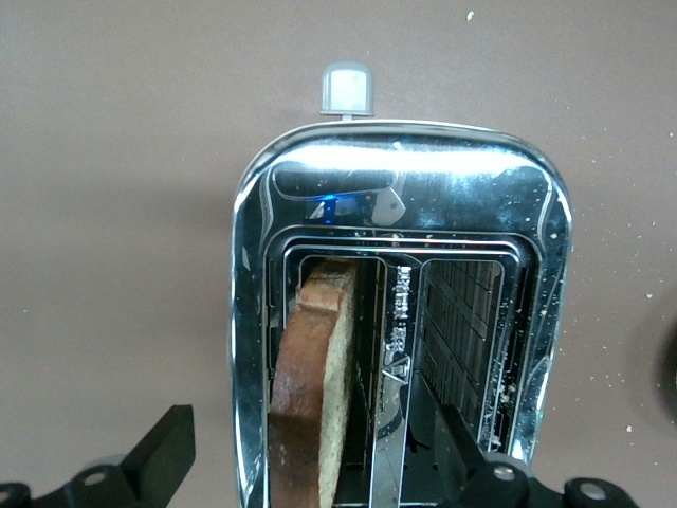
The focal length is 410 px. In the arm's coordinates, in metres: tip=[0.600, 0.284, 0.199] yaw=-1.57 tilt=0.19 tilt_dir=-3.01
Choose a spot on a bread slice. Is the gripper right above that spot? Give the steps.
Bread slice: at (313, 369)
Going straight down, the gripper lands at: (316, 413)
Gap right in the image: about 0.001 m
Gap up in the image: about 0.029 m
Image right, in the arm's axes = (cos(yaw), sin(yaw)) = (cos(-1.57), sin(-1.57)) = (0.001, -1.000)
Image up, in the arm's axes = (-sin(yaw), cos(yaw)) = (1.000, 0.001)
Move = gap right * image right + gap up * image up = 0.001 * (0.001, -1.000) + 0.029 * (1.000, 0.001) = (0.029, -0.001) m
New position = tip + move = (0.600, 0.284) + (0.029, -0.001) = (0.629, 0.283) m
Distance to move = sqrt(0.029^2 + (-0.001)^2) = 0.029 m
Lined up (within 0.02 m)? 0.029 >= 0.02, so no
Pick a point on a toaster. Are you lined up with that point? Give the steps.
Toaster: at (450, 214)
Going straight down, the gripper lands at: (316, 413)
Gap right in the image: about 0.057 m
Gap up in the image: about 0.075 m
Image right, in the arm's axes = (cos(yaw), sin(yaw)) = (cos(-1.57), sin(-1.57)) = (0.001, -1.000)
Image up, in the arm's axes = (-sin(yaw), cos(yaw)) = (1.000, 0.001)
Move = gap right * image right + gap up * image up = 0.057 * (0.001, -1.000) + 0.075 * (1.000, 0.001) = (0.075, -0.057) m
New position = tip + move = (0.600, 0.284) + (0.075, -0.057) = (0.675, 0.227) m
Distance to move = sqrt(0.075^2 + (-0.057)^2) = 0.094 m
Lined up (within 0.02 m)? 0.094 >= 0.02, so no
